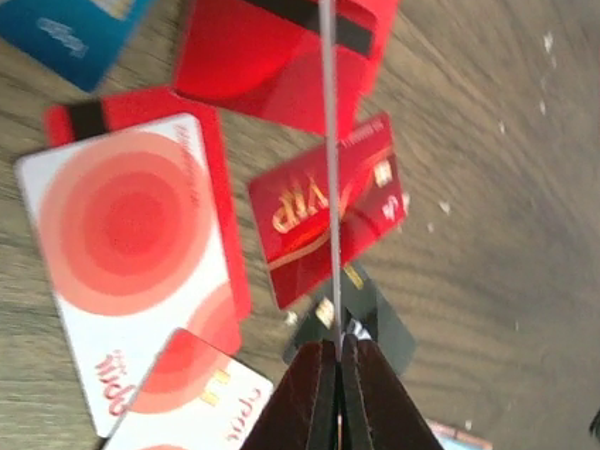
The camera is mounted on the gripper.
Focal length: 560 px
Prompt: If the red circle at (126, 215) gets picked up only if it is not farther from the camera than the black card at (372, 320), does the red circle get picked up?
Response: Yes.

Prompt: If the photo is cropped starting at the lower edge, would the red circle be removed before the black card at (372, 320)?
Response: No.

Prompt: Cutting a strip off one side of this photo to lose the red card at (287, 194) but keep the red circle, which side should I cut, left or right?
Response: Right.

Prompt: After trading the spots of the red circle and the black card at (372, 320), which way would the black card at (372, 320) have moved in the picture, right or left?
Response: Left.

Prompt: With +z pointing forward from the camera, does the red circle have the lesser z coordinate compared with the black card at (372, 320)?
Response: Yes.

